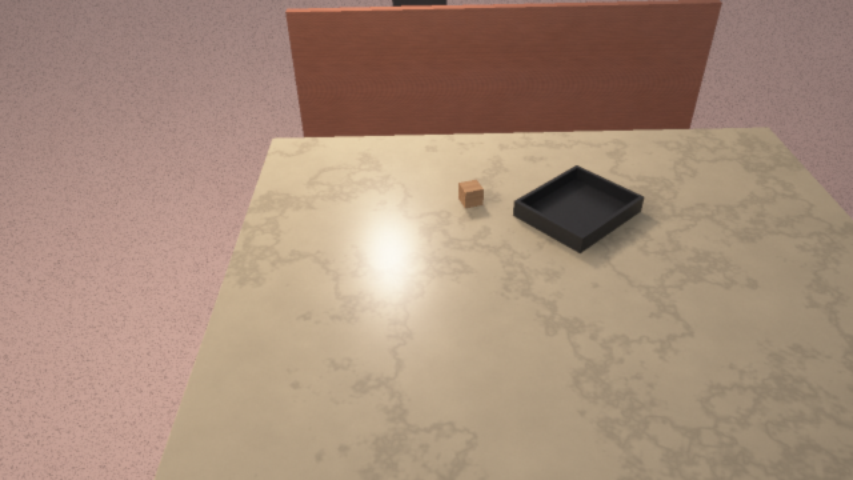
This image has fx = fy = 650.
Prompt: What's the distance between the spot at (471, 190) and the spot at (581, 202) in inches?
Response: 6 in

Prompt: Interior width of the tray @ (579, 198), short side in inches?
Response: 4 in

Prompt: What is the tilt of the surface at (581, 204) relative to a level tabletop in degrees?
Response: 0°

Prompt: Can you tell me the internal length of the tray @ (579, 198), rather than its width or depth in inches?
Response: 5 in

